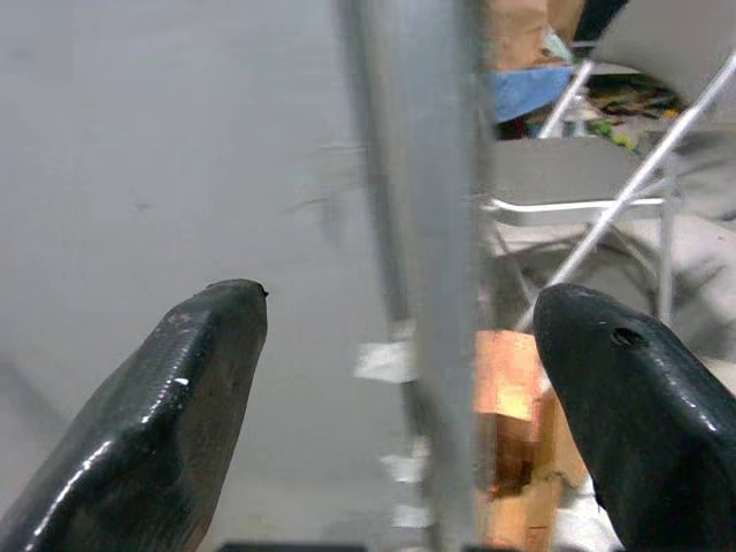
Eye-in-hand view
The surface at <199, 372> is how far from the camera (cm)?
Roughly 6.6 centimetres.
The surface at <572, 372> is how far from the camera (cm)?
Roughly 8.6 centimetres.
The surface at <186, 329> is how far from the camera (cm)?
Roughly 7.0 centimetres.
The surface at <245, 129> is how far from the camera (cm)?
Roughly 20.2 centimetres.
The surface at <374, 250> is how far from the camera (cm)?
Roughly 23.2 centimetres.
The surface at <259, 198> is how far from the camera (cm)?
Roughly 22.5 centimetres.
